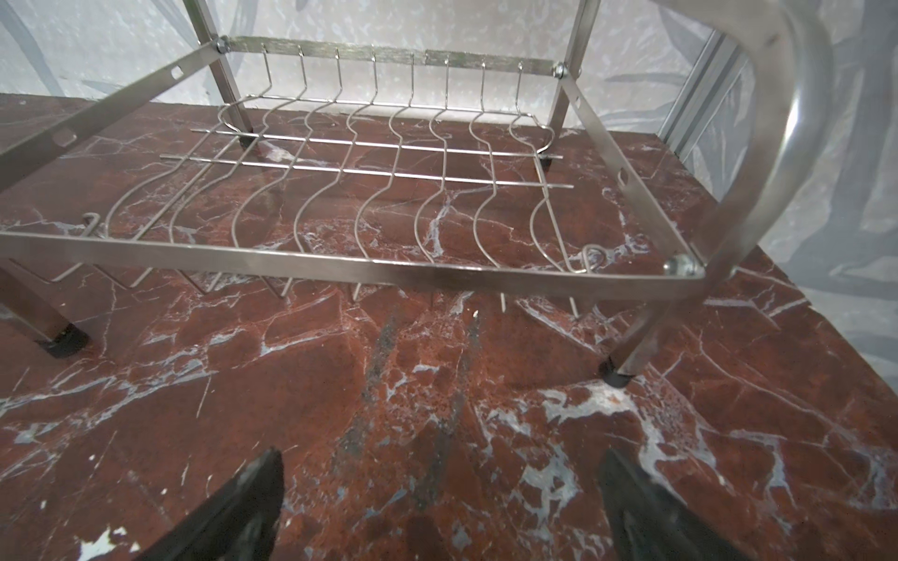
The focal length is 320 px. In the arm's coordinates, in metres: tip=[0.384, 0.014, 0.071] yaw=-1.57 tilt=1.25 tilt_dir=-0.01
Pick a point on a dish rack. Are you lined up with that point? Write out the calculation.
Dish rack: pixel (778, 30)
Where the gripper would land, going straight down: (433, 511)
Gap right in the image ≈ 0.101 m
Gap up in the image ≈ 0.092 m
Image right, in the arm's axes = (cos(yaw), sin(yaw)) = (cos(-1.57), sin(-1.57)) = (0.001, -1.000)
Image up, in the arm's axes = (-sin(yaw), cos(yaw)) = (1.000, 0.001)
Move = gap right · image right + gap up · image up = 0.101 · (0.001, -1.000) + 0.092 · (1.000, 0.001) = (0.092, -0.101) m
Target = tip + move = (0.384, 0.014) + (0.092, -0.101) = (0.476, -0.087) m
Distance to move = √(0.092² + (-0.101)²) = 0.137 m
Lined up (within 0.02 m)? 0.137 ≥ 0.02, so no
